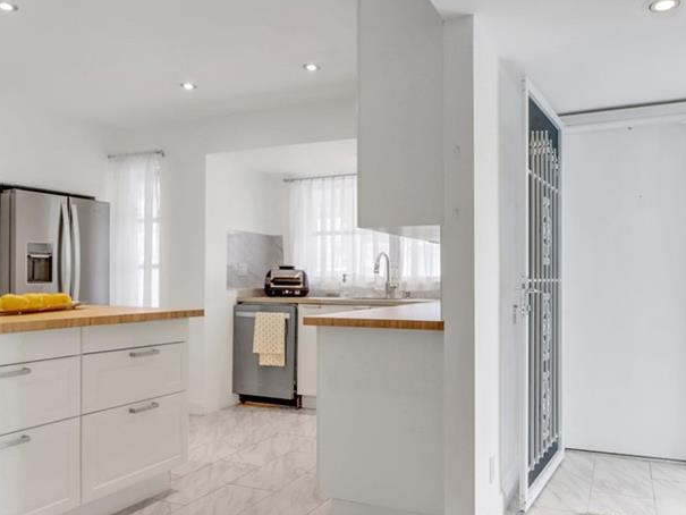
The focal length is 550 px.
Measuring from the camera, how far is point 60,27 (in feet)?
11.3

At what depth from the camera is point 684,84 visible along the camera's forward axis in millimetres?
2857

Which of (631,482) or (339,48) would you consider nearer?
(631,482)

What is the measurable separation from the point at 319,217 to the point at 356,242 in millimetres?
498

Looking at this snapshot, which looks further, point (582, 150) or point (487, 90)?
point (582, 150)

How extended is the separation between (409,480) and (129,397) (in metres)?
1.37

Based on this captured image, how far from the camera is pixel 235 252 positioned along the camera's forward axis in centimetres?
518

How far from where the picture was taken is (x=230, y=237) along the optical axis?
5129 millimetres

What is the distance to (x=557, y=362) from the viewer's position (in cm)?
333

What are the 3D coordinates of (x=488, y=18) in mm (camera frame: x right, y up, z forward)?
(593, 952, 2238)

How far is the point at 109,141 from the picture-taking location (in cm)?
546

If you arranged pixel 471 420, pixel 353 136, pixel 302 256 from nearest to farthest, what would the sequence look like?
pixel 471 420 < pixel 353 136 < pixel 302 256

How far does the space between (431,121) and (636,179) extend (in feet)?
5.84

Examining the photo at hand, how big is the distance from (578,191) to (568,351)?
3.46 feet

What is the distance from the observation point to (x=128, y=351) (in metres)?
2.69

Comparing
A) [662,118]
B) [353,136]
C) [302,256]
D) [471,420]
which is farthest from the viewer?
[302,256]

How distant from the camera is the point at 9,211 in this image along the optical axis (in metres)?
4.57

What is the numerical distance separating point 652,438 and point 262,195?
13.1ft

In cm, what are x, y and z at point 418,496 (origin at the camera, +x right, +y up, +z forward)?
(32, -101, 222)

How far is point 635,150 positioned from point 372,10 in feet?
6.30

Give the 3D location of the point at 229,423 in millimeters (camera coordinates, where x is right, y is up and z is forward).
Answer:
(-874, -1317, 4363)

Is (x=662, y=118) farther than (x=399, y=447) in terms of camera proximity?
Yes

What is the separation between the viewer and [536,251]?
3.00 meters
